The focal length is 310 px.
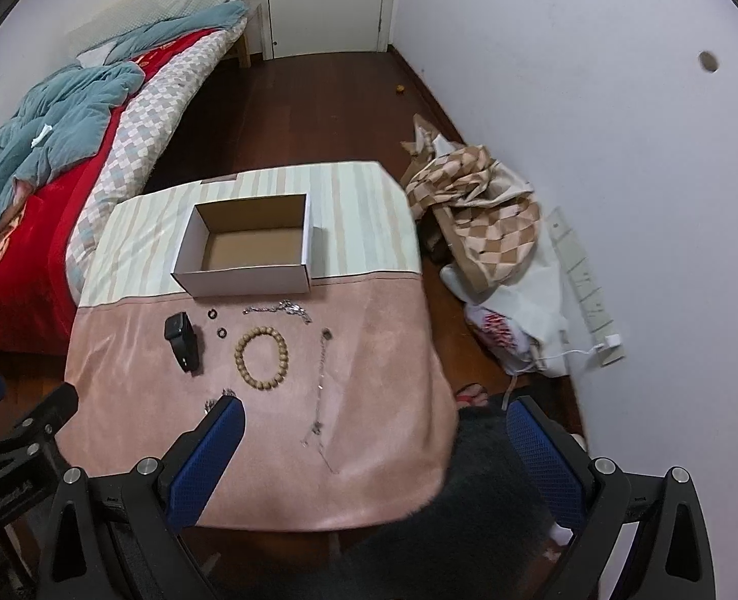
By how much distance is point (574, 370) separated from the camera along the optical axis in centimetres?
72.9

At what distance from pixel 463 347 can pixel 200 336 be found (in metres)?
0.697

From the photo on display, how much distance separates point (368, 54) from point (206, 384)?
95.24 inches

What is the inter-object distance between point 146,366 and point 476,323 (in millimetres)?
732

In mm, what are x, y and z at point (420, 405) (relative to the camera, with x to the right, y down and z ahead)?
(61, 125, 356)

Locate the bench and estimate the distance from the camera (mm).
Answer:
[378,350], 385 mm

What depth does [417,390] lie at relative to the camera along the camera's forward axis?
36.5cm

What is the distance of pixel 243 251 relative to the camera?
438 mm

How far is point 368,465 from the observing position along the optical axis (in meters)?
0.320

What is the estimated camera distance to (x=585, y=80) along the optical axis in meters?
0.472

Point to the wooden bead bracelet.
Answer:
(261, 352)

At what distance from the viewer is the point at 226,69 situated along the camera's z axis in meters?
1.666

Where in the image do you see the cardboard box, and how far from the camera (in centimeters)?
(248, 248), 44.1 centimeters

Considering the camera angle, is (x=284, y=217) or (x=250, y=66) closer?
(x=284, y=217)

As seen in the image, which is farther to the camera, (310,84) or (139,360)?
(310,84)

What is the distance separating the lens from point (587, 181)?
1.939 feet

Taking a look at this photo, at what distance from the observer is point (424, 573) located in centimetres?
20.3

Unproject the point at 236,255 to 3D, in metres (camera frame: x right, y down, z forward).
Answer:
(-0.195, -0.066, 0.433)

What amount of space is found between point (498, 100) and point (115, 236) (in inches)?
45.77

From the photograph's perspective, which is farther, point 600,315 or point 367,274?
point 600,315
